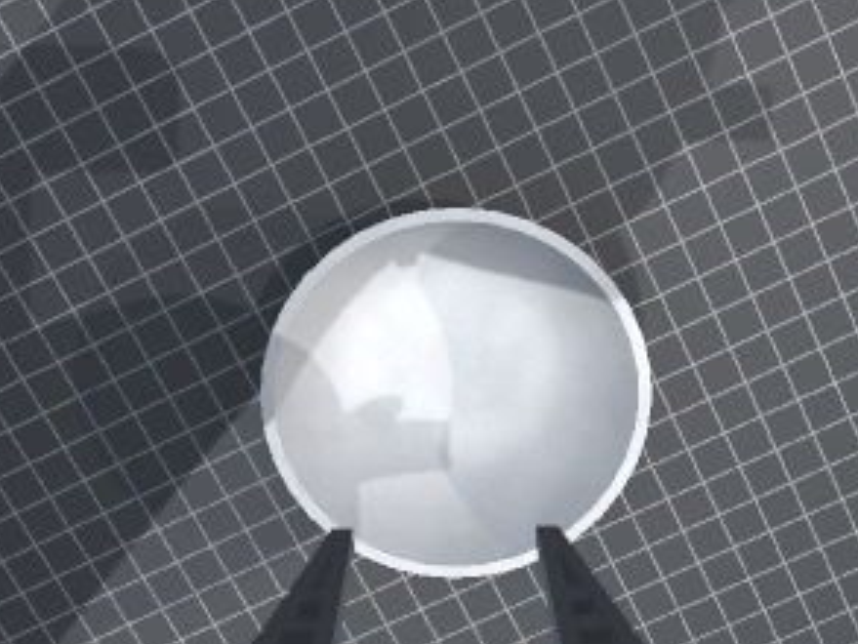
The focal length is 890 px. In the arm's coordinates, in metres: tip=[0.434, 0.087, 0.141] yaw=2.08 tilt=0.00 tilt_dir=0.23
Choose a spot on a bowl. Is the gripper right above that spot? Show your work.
Bowl: pixel (455, 390)
Where the gripper would land: (443, 361)
Offset right in the picture: about 0.004 m
Offset up in the picture: about -0.008 m
Picture right, in the arm's axes = (cos(yaw), sin(yaw)) = (cos(2.08), sin(2.08)) = (-0.487, 0.873)
Picture up, in the arm's axes = (-sin(yaw), cos(yaw)) = (-0.873, -0.487)
Move = offset right * picture right + offset up * picture up = 0.004 * (-0.487, 0.873) + (-0.008) * (-0.873, -0.487) = (0.005, 0.007) m
Target = tip + move = (0.434, 0.087) + (0.005, 0.007) = (0.439, 0.094) m
Length of the move = sqrt(0.005^2 + 0.007^2) = 0.009 m
Lined up (within 0.02 m)? 0.009 < 0.02, so yes
